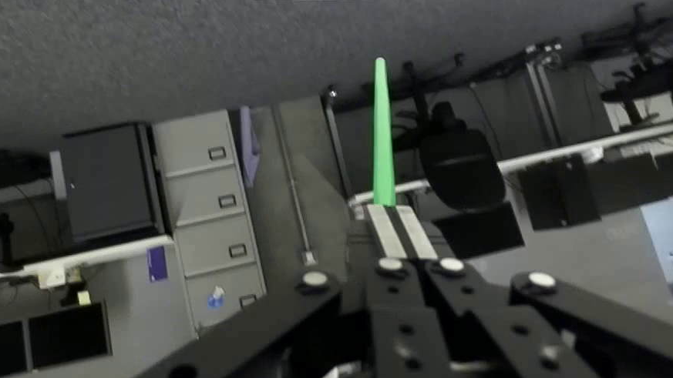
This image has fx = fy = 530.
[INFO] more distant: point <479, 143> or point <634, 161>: point <634, 161>
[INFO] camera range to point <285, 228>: 3.23 m
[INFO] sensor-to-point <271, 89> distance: 3.05 m
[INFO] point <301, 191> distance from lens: 3.28 m
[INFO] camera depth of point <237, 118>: 3.25 m
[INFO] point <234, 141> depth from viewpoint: 3.21 m
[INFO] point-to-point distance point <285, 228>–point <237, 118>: 0.75 m
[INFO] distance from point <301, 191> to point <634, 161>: 2.35 m
